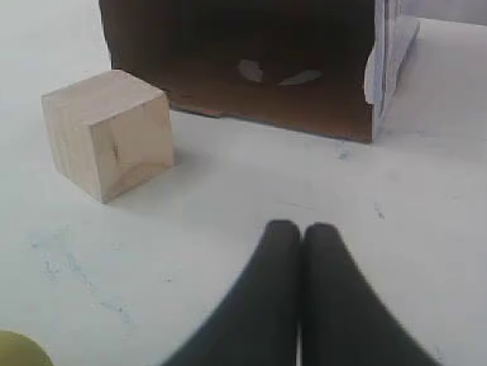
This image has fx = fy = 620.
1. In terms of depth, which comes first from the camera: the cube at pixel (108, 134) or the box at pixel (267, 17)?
the cube
